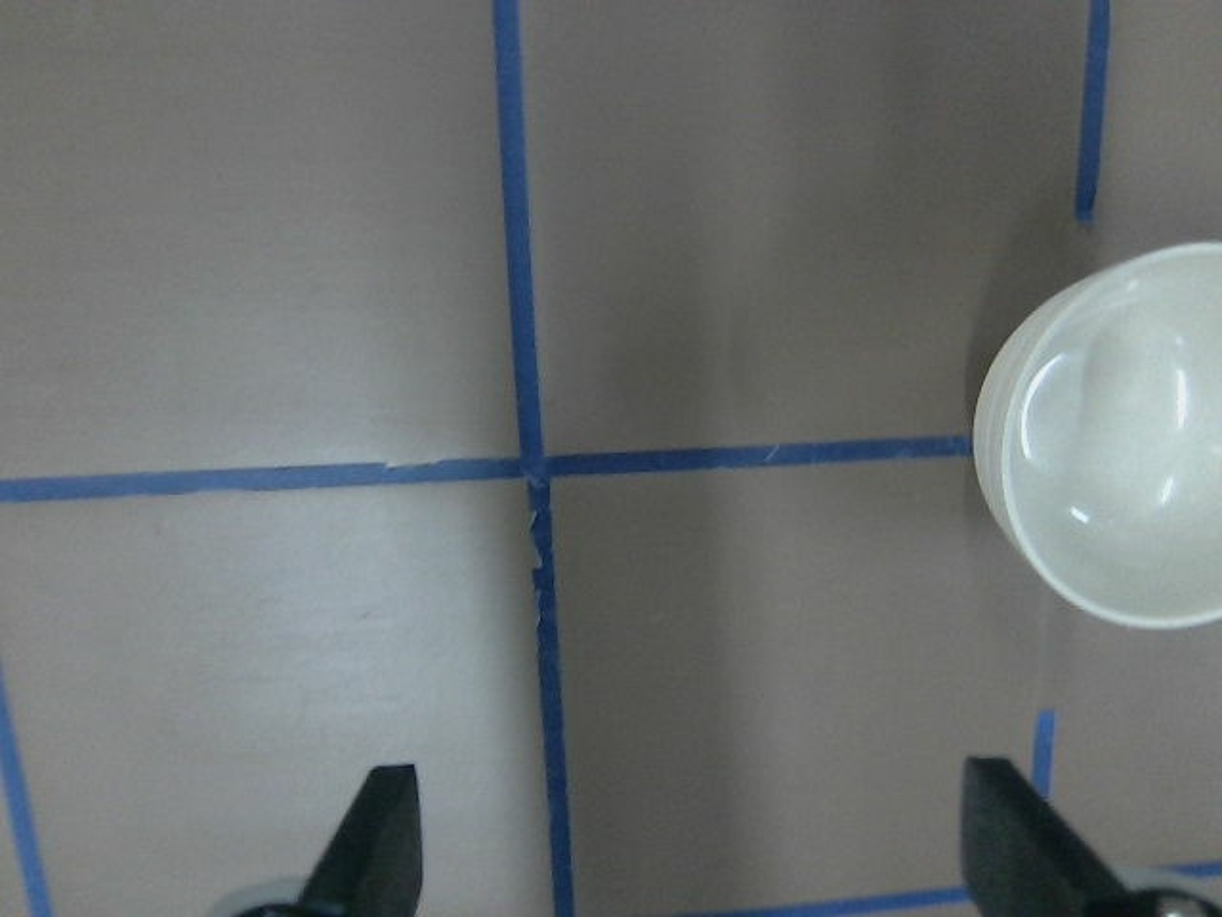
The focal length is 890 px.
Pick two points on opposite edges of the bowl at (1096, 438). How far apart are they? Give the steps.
Actual span ≈ 13.1 cm
Opposite edges: (1097, 274), (1097, 614)
Span in pixels = 614 - 274 = 340 px
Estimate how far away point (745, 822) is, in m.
0.431
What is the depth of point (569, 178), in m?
0.360
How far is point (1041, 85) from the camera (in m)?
0.370
